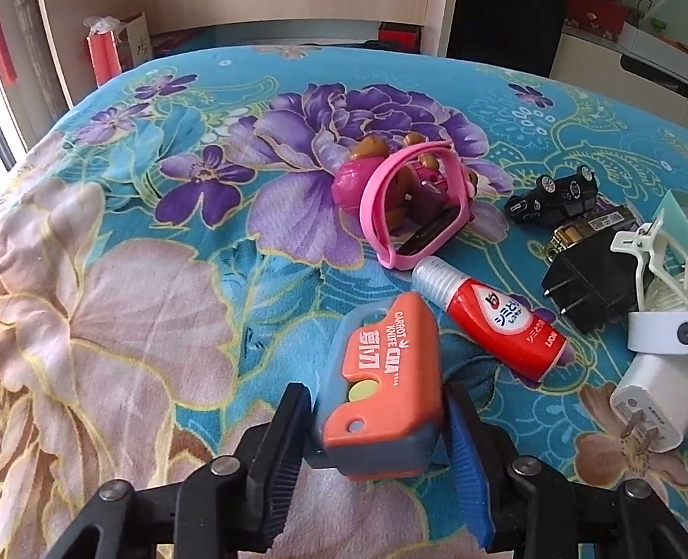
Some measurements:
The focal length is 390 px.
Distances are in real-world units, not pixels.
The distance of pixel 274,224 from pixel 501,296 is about 5 in.
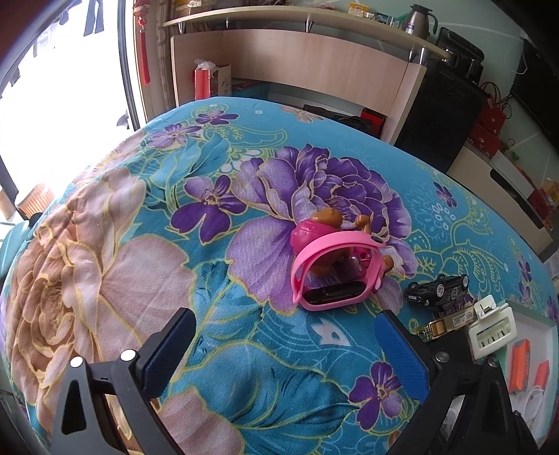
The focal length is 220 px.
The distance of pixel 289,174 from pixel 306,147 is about 3 in.
